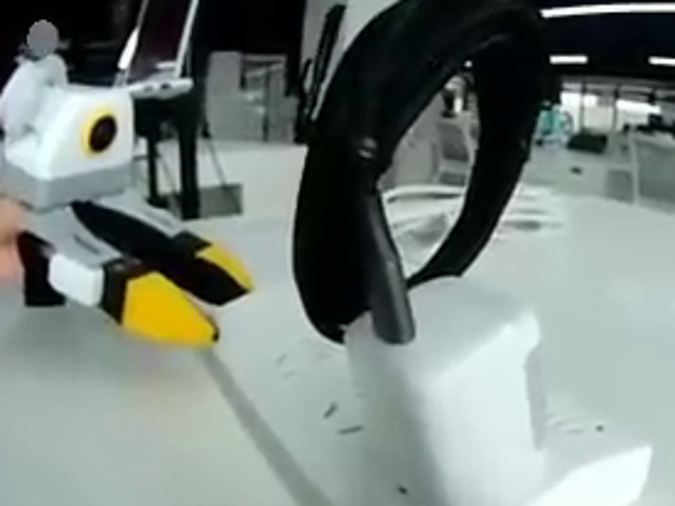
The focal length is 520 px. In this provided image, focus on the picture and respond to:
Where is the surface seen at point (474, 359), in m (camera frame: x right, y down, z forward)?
(0.026, 0.020, 0.095)

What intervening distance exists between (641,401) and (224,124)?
532.5cm

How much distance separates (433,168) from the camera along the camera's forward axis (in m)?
3.351

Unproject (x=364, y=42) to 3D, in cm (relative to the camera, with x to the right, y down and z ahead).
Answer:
(0.4, -4.0, 9.3)

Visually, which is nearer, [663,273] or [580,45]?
[663,273]

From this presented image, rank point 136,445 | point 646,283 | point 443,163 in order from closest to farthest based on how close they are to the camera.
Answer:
point 136,445 → point 646,283 → point 443,163

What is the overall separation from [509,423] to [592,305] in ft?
0.934

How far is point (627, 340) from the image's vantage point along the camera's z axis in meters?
0.280

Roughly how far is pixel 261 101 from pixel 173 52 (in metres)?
4.657

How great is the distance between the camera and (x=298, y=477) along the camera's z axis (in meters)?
0.168

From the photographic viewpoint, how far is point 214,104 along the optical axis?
5146mm

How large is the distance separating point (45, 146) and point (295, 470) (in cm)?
21.2

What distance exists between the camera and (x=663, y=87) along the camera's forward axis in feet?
13.090

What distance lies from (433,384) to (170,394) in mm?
169

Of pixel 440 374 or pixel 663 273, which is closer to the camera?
pixel 440 374

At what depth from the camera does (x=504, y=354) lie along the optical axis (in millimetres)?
96

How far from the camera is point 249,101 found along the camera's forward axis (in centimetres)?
512.7

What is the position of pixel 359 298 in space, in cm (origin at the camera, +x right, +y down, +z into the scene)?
(0.4, 0.9, 10.5)

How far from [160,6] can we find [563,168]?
2210 millimetres

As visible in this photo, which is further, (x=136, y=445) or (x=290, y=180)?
(x=290, y=180)

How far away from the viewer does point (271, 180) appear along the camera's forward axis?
1996 mm

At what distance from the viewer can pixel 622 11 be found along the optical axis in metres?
3.744

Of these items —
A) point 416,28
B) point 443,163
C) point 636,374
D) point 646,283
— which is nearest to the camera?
point 416,28
